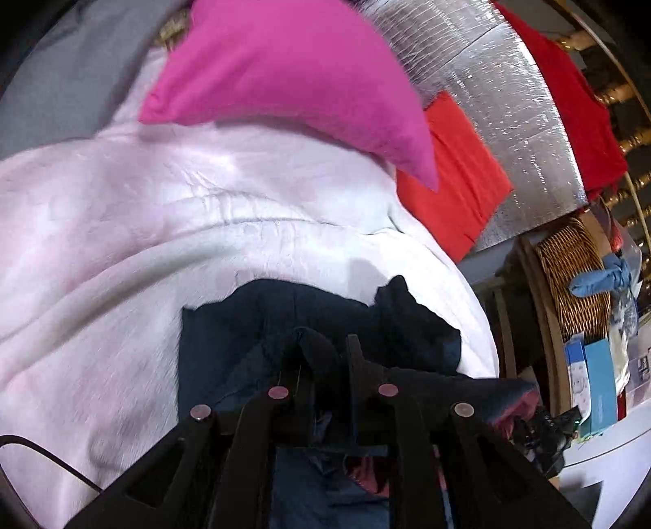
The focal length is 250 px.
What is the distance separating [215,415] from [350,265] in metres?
0.24

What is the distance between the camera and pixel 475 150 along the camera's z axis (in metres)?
0.58

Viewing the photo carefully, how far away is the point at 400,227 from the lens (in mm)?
442

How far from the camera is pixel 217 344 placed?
0.487 feet

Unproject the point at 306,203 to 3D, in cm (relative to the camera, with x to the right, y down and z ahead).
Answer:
(-2.5, -9.7, 30.5)

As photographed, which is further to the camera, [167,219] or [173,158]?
[173,158]

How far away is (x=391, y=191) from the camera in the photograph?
40.3cm

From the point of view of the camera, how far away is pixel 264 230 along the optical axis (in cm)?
22.6

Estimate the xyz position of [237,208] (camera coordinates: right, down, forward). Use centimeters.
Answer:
(-8.1, -6.6, 21.5)

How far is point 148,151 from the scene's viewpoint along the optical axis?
176mm

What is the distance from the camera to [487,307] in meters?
1.04

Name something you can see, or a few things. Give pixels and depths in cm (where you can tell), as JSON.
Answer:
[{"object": "pale pink blanket", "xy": [122, 228], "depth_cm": 13.7}, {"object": "silver foil panel", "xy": [509, 94]}, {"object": "orange-red cushion", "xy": [456, 179], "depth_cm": 59.6}, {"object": "dark navy garment", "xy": [252, 326]}, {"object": "magenta pillow", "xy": [285, 77], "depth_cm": 15.4}]

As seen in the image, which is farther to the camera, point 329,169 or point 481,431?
point 329,169

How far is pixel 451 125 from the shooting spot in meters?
0.55

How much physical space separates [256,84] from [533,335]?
1.22 m

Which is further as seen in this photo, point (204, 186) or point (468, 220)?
point (468, 220)

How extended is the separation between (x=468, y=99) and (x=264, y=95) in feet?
2.34

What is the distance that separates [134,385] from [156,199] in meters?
0.14
